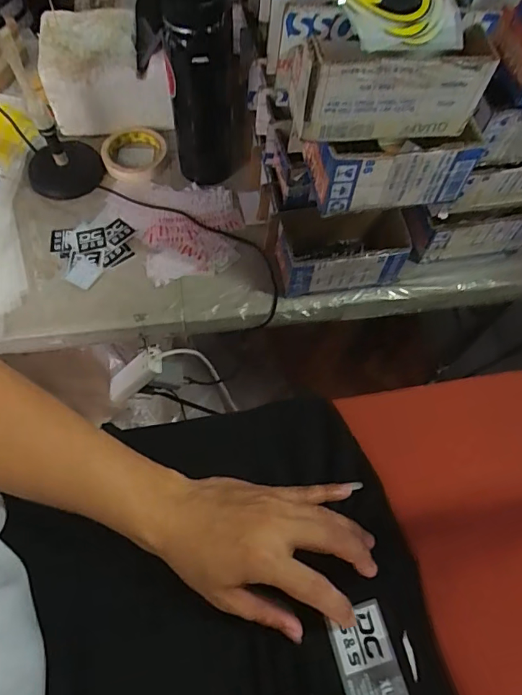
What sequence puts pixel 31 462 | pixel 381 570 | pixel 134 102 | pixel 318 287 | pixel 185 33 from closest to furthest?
pixel 31 462 → pixel 381 570 → pixel 185 33 → pixel 318 287 → pixel 134 102

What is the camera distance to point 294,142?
20.35 inches

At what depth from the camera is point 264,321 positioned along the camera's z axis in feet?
2.10

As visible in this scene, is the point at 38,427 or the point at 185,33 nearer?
the point at 38,427

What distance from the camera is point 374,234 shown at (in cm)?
66.8

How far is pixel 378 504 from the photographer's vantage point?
388 millimetres

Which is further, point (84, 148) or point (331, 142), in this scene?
point (84, 148)

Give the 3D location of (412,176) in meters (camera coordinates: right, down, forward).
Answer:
(0.147, -0.165, 0.461)

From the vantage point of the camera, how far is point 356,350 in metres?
1.32

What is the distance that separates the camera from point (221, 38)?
544 mm

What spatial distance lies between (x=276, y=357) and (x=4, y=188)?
2.649 ft

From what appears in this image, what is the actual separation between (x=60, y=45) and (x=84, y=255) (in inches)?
12.92

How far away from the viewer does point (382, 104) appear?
1.299 ft

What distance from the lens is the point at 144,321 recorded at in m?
0.62

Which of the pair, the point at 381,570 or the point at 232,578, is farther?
the point at 381,570

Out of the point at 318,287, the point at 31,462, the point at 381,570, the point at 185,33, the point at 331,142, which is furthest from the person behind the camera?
the point at 318,287

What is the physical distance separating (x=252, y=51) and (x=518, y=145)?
0.39 m

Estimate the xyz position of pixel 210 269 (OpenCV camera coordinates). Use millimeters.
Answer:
(-70, -108, 657)

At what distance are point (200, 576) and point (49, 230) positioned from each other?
551 millimetres

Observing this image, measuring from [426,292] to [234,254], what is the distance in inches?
10.74

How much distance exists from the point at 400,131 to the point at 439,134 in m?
0.04

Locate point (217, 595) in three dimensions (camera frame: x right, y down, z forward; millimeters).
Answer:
(-30, 174, 333)

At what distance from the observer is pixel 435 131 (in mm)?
429
